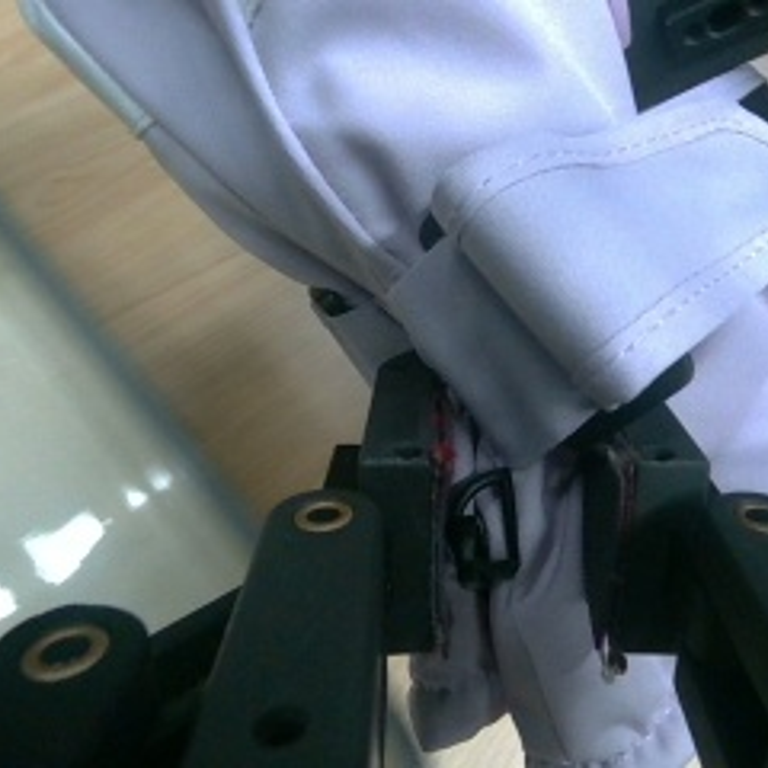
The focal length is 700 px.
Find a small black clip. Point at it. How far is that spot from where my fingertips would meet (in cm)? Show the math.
Where the fingertips would meet: at (497, 430), depth ~ 11.4 cm
Small black clip: at (481, 571), depth ~ 8.8 cm
Forward = object depth - fingertip depth = 8.8 - 11.4 = -2.6 cm
Right of the fingertips ~ -0.4 cm
Down from the fingertips ~ 1.6 cm
Distance = sqrt(forward**2 + right**2 + down**2) = sqrt((-2.6)**2 + (-0.4)**2 + 1.6**2) = 3.1 cm
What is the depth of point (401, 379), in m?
0.10
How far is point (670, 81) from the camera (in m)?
0.11
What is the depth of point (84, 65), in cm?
10.5
